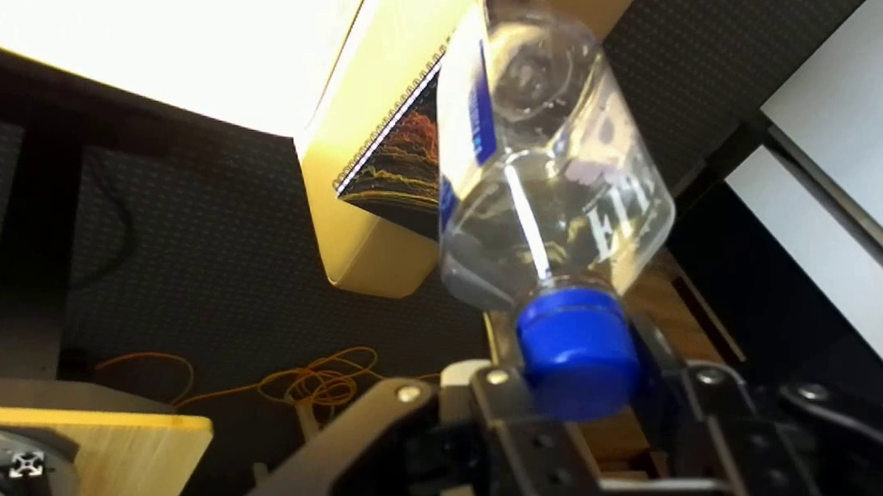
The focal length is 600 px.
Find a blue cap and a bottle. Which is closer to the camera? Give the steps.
Blue cap: at (575, 338), depth ≈ 14.5 cm
Bottle: at (556, 210), depth ≈ 17.3 cm
Depths: 14.5 < 17.3
Closer to the camera: blue cap
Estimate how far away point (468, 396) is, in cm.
12.7
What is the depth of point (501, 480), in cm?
10.0
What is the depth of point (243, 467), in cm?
224.0
